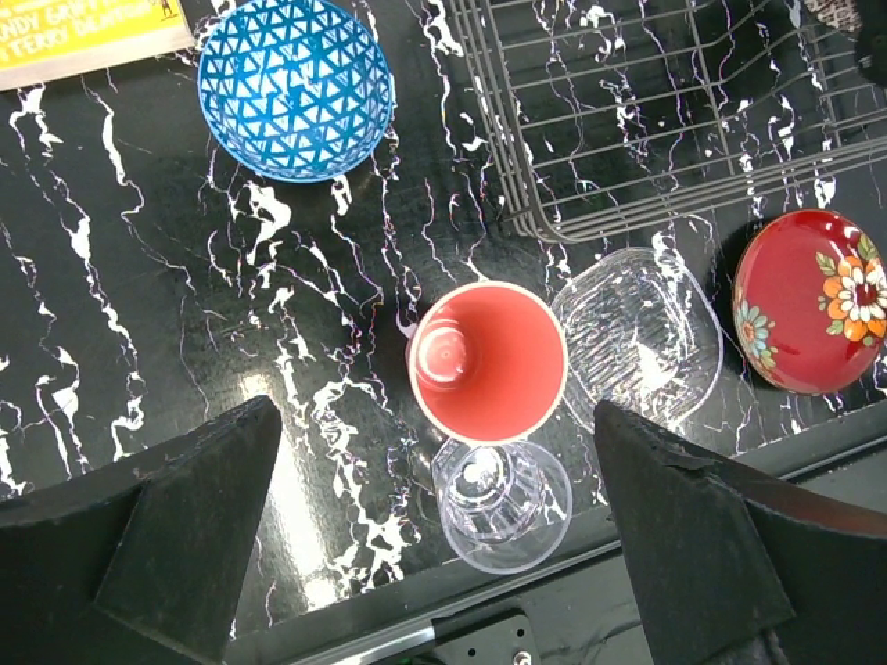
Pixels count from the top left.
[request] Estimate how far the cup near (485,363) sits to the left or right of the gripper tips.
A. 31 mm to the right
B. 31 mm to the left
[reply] A
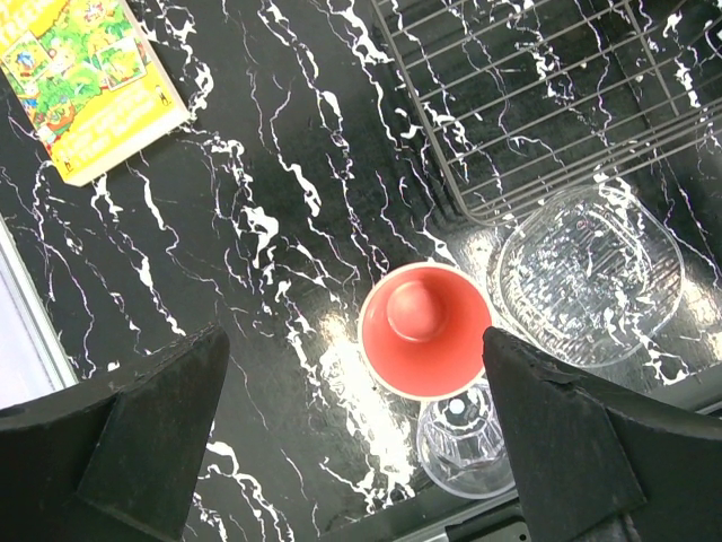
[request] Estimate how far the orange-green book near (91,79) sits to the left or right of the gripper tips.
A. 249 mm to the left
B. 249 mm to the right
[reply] A
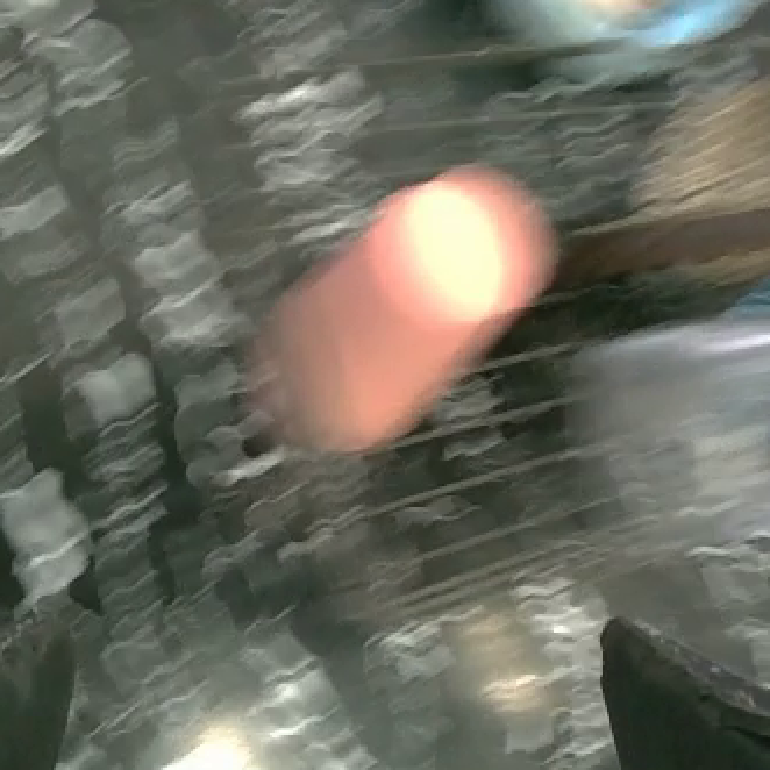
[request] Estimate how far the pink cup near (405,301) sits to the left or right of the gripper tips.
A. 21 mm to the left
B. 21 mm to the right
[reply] B
